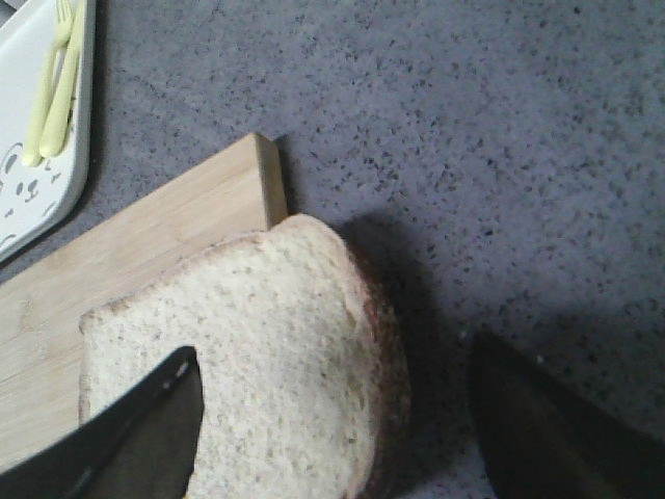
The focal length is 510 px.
> depth from camera for point x=249, y=408
The camera is 6.5 in from point x=249, y=408.
> depth from camera for point x=159, y=162
The camera is 11.6 in from point x=159, y=162.
> depth from camera for point x=542, y=176
The camera is 6.7 in from point x=542, y=176.
> depth from camera for point x=402, y=294
The camera is 7.3 in from point x=402, y=294.
> depth from camera for point x=319, y=366
The camera is 6.1 in from point x=319, y=366.
> depth from camera for point x=555, y=336
The camera is 6.0 in from point x=555, y=336.
> Work out how far point x=36, y=386 is from the camera's viewpoint.
The depth is 10.3 in.
> how far apart point x=36, y=386 and point x=555, y=336
That's roughly 9.7 in.
